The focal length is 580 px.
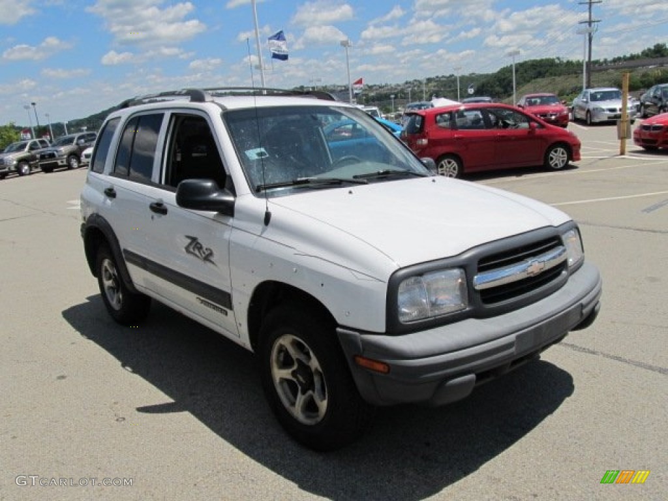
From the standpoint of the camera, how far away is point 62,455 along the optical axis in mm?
3344

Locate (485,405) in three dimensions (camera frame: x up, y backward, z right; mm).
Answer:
(-947, -3566, 927)

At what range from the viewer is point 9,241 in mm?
10500

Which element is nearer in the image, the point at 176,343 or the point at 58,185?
the point at 176,343

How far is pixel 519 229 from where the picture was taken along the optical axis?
3076 millimetres

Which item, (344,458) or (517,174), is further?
(517,174)

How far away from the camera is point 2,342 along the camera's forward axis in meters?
5.26

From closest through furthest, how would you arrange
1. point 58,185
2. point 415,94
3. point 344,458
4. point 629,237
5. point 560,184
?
point 344,458
point 629,237
point 560,184
point 58,185
point 415,94

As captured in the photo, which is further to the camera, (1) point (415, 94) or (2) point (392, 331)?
(1) point (415, 94)

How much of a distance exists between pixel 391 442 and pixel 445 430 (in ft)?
1.09

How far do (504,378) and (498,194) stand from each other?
4.00 feet

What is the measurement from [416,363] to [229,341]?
103 inches

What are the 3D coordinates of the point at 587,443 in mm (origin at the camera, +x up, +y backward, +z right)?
(-1023, -3094, 1344)

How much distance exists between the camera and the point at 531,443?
10.3 feet

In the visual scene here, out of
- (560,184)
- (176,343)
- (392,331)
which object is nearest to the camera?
(392,331)

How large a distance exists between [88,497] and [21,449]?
774 mm

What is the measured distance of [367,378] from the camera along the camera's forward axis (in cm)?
270

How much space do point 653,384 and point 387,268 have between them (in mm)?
2152

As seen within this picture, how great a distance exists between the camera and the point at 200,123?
395cm

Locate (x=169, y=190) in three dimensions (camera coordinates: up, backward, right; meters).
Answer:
(0.42, -4.14, -1.17)

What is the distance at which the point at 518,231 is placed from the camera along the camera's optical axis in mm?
3055

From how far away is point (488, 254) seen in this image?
111 inches

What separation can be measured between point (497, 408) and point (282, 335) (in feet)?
4.61
